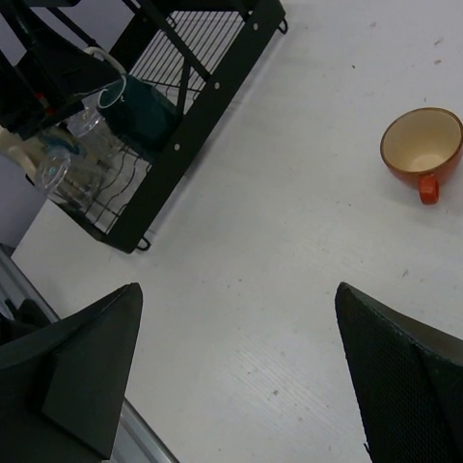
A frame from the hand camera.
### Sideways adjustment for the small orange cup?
167 millimeters right

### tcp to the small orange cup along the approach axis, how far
around 204 millimeters

